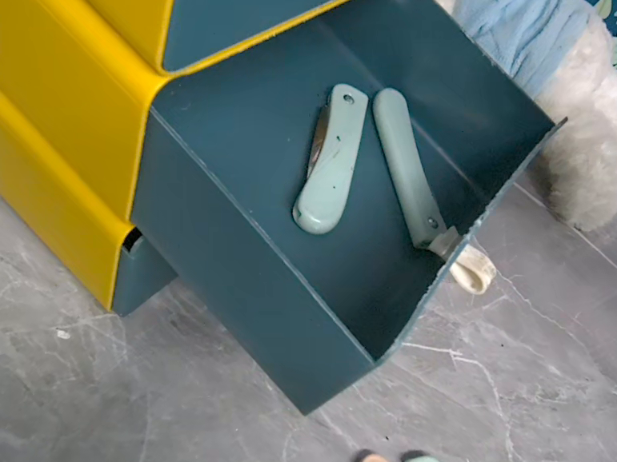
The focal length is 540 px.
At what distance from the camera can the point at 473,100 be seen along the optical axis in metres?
0.30

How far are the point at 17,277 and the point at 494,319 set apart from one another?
299 millimetres

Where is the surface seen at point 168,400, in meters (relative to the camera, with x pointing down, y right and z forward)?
(0.079, -0.068, 0.265)

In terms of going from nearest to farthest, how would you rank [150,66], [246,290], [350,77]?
[150,66] < [246,290] < [350,77]

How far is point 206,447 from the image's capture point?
0.853 feet

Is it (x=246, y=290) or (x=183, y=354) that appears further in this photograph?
(x=183, y=354)

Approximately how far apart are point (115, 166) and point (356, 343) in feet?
0.35

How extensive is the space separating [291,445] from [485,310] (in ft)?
0.59

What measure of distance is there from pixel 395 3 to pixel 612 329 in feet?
1.00

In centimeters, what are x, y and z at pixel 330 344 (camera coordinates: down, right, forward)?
(3.4, 0.7, 16.9)

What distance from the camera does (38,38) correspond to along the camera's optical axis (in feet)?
0.61

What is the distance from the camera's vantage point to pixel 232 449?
264 mm

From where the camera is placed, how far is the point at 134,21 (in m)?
0.15

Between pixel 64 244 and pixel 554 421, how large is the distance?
1.036ft

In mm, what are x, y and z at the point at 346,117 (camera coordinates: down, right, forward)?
(-56, 21, 288)

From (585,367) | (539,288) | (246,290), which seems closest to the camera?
(246,290)

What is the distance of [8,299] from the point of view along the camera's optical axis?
0.867ft

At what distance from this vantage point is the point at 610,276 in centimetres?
46.0

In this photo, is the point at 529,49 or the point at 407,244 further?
the point at 529,49

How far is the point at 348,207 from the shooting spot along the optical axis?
0.26m

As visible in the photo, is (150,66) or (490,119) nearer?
(150,66)

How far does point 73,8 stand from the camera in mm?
169

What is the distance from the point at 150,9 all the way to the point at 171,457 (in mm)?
188
